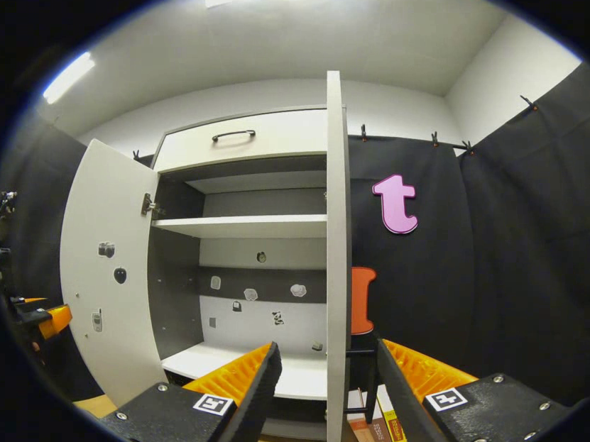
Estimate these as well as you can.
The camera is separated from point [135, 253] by 16 inches.
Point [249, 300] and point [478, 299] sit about 34 inches from each other.
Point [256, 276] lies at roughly 27 inches from the camera.
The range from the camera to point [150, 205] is 18 inches.
